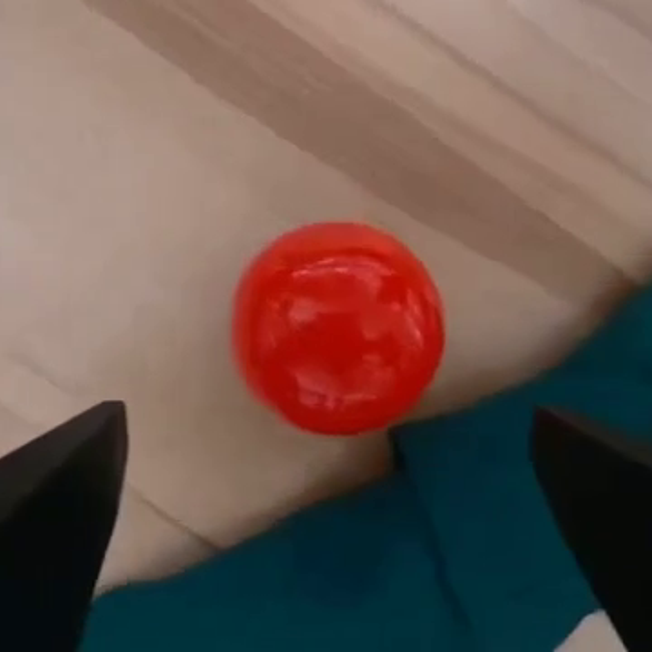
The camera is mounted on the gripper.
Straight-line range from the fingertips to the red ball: 4.2 cm.
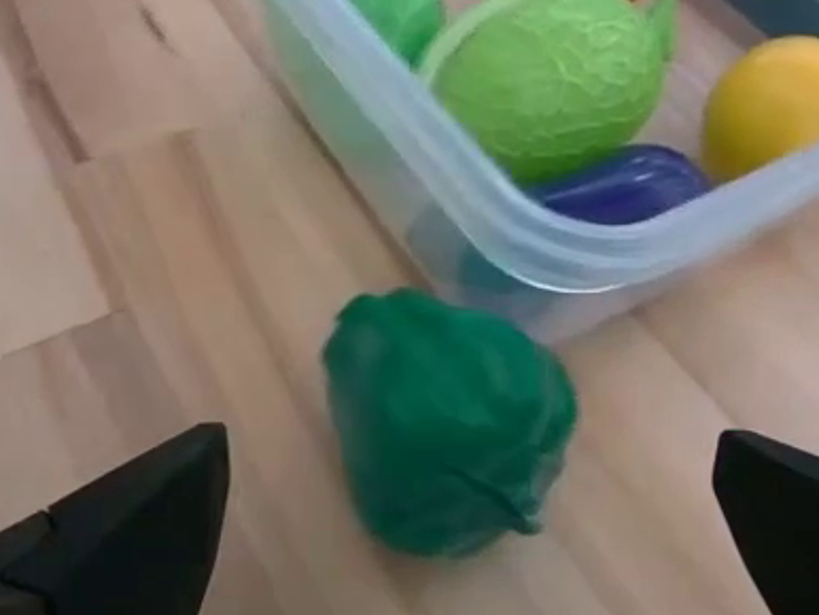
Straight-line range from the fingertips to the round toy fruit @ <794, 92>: 14.6 cm.
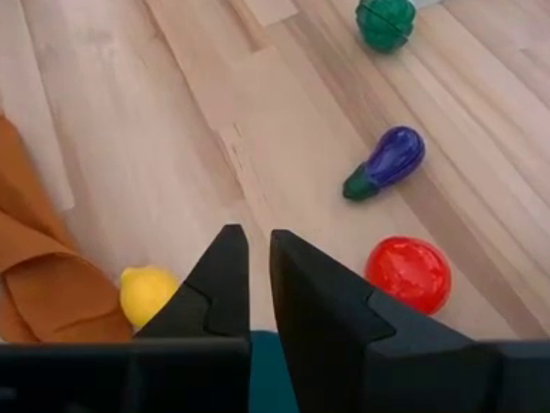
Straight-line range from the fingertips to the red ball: 23.1 cm.
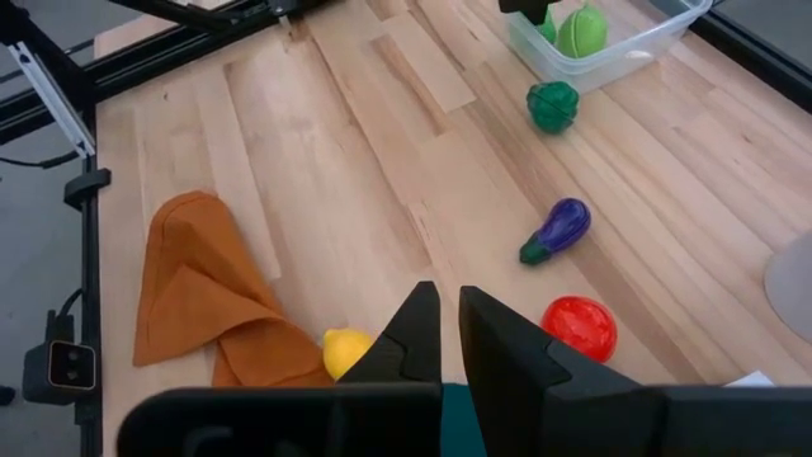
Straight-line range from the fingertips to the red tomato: 23.3 cm.
